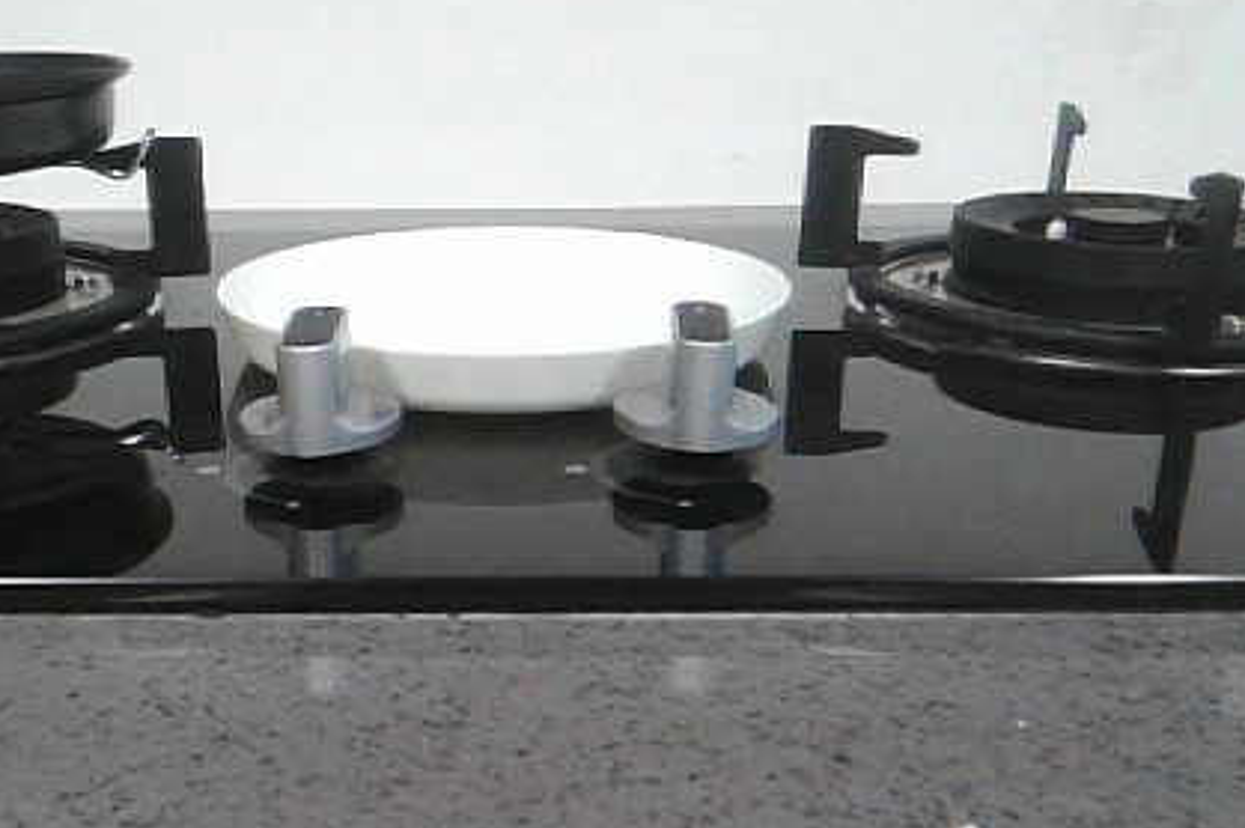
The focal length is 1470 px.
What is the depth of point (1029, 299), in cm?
48.4
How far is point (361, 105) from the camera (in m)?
0.77
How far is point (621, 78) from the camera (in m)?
0.76
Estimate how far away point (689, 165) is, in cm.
77.3
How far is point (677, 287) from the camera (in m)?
0.52
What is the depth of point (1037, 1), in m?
0.75
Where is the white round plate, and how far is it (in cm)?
(424, 296), 55.6 cm
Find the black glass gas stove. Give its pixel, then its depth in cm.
(87, 406), 83.5 cm
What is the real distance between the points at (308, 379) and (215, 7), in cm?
48.9
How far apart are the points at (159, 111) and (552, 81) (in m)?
0.21
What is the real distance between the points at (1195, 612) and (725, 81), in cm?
52.9
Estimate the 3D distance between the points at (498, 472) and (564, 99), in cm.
42.5
